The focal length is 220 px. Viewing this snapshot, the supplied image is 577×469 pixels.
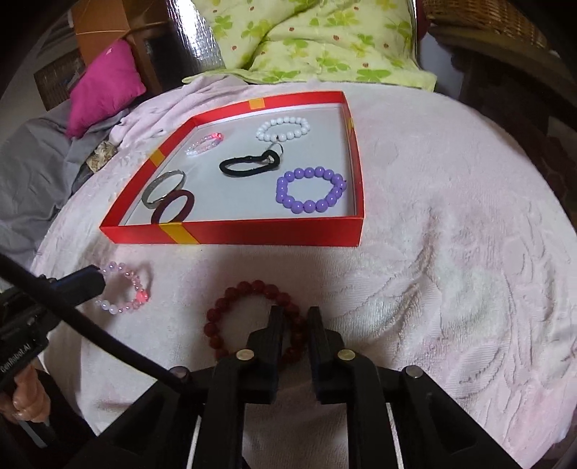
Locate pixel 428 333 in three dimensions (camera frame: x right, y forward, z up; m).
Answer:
(0.082, 0.109, -0.047)

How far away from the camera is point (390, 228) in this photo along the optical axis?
0.509 feet

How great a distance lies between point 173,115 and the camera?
0.424 meters

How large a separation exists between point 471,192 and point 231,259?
0.242 m

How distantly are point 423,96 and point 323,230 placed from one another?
500 mm

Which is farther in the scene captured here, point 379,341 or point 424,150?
point 424,150

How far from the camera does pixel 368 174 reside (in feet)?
0.629

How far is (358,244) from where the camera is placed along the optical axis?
0.147m

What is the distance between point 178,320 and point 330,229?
123 millimetres

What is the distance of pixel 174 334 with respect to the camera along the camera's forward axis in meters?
0.134

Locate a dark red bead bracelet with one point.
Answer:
(249, 310)

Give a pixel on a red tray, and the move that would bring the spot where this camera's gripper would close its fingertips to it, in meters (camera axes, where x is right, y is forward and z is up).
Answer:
[252,235], offset (-0.028, 0.022, 0.050)

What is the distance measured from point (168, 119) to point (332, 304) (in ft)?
1.941

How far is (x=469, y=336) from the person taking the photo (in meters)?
0.100

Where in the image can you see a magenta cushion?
(105, 83)

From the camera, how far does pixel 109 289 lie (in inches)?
6.63

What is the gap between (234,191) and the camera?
0.197 metres

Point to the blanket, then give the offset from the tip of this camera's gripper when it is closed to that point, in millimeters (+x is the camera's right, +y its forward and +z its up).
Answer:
(451,253), offset (118, 7, 37)

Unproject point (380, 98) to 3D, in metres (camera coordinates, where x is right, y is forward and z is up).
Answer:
(0.169, 0.325, 0.301)

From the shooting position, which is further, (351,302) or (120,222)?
(120,222)

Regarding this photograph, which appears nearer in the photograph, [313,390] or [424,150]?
[313,390]
